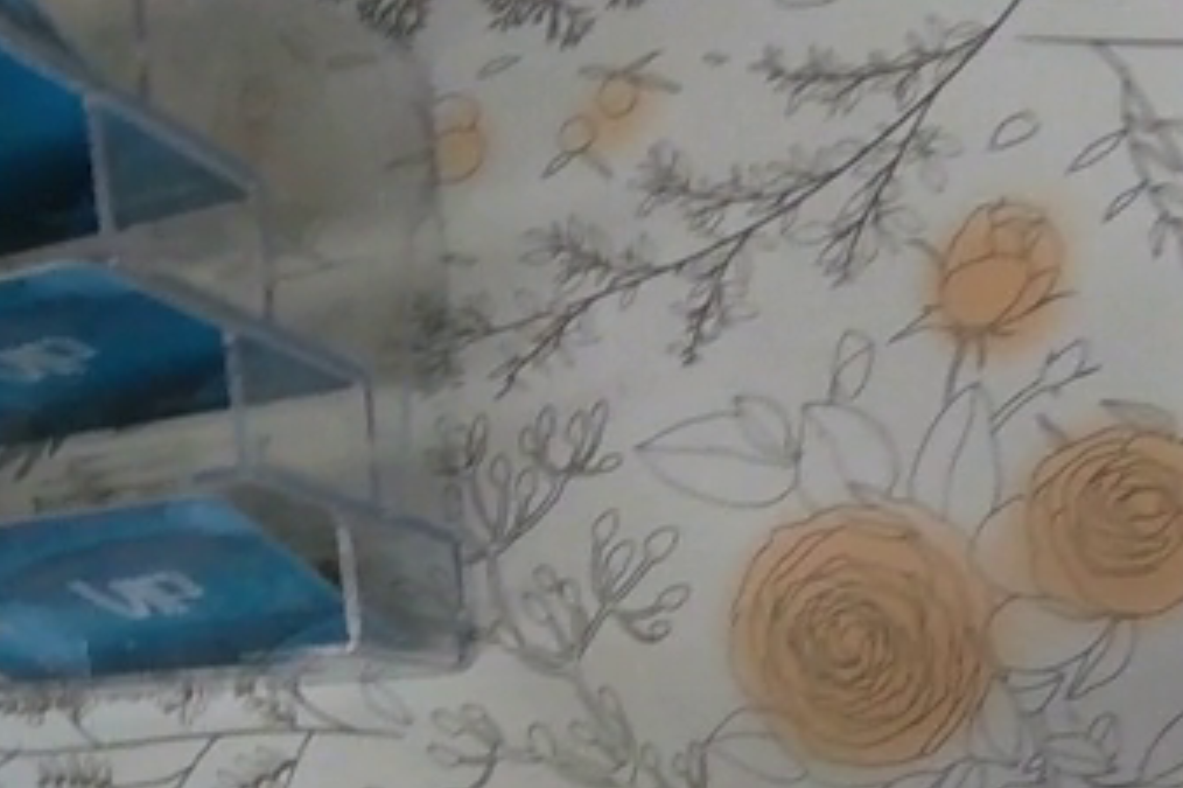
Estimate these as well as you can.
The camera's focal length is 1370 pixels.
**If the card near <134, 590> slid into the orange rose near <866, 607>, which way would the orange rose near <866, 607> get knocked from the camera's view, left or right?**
right

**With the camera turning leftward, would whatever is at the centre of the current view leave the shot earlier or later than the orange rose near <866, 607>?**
later

